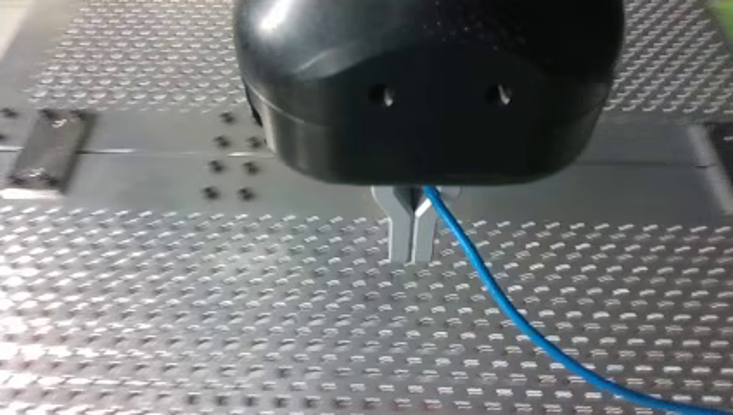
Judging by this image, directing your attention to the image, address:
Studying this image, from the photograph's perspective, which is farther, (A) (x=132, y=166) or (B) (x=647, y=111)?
(B) (x=647, y=111)

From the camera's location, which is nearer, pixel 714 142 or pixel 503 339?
pixel 503 339

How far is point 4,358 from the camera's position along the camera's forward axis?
37.4 cm

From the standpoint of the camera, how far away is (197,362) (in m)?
0.372

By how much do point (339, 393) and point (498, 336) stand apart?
12.2 cm

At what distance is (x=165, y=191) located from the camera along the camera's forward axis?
457mm

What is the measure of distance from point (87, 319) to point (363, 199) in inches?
9.11

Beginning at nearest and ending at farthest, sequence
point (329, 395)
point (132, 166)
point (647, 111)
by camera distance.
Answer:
1. point (329, 395)
2. point (132, 166)
3. point (647, 111)

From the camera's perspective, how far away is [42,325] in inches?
15.25

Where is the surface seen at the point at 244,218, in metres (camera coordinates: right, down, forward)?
(-0.107, -0.004, 0.441)

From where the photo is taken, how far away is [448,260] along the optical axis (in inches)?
16.47

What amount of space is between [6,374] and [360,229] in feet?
0.902

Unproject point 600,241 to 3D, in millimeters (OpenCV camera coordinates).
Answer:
(185, 14, 428)

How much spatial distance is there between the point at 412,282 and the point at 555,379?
12.2cm

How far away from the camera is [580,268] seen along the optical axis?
1.360ft

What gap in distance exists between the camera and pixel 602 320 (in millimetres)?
390

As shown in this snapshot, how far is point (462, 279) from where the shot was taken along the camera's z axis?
16.13 inches

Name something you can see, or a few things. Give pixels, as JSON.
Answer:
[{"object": "blue cable", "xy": [497, 293]}]
